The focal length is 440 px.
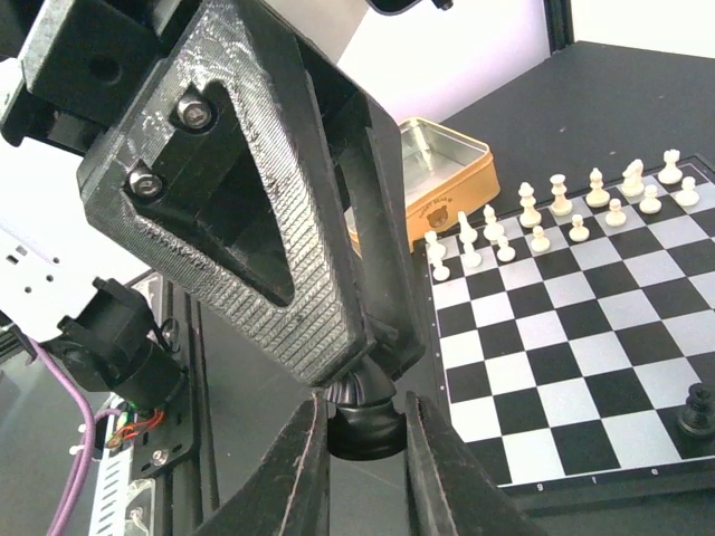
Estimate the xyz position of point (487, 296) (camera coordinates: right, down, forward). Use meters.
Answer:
(0.119, 0.024, 0.386)

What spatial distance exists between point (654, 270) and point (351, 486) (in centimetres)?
28.6

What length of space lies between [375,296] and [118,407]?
1.703 ft

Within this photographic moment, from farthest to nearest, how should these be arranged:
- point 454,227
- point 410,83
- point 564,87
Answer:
point 410,83 > point 564,87 > point 454,227

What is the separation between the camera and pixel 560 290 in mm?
359

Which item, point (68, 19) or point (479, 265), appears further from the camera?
point (479, 265)

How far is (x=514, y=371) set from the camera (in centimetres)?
32.5

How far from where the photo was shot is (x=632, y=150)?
465 millimetres

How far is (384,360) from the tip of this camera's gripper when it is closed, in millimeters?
14

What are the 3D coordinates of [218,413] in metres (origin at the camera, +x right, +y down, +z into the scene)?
(-0.137, 0.147, 0.442)

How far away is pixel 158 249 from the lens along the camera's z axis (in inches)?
3.85

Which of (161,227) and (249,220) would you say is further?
(249,220)

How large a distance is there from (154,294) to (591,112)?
663 mm

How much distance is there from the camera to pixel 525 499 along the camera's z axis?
0.27 meters

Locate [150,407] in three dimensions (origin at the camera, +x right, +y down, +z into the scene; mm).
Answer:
(-213, 144, 455)

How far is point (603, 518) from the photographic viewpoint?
0.25 m

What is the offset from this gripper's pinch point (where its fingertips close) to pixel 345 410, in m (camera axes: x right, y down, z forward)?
(-0.004, -0.006, -0.012)

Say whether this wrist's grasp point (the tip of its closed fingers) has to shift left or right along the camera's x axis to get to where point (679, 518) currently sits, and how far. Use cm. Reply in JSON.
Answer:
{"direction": "right", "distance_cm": 17.9}

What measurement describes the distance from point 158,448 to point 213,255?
0.41 m

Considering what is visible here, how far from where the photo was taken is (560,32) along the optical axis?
0.74 m

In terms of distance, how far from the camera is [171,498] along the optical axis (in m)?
0.39

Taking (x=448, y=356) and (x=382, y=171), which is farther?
(x=448, y=356)

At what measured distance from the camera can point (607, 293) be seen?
1.112ft

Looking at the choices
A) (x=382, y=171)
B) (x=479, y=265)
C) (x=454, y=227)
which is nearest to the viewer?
(x=382, y=171)

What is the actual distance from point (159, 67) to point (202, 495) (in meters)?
0.38

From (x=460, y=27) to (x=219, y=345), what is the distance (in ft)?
2.02

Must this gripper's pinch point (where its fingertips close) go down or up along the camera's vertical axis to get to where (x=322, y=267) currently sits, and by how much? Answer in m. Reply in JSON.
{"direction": "up", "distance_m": 0.034}
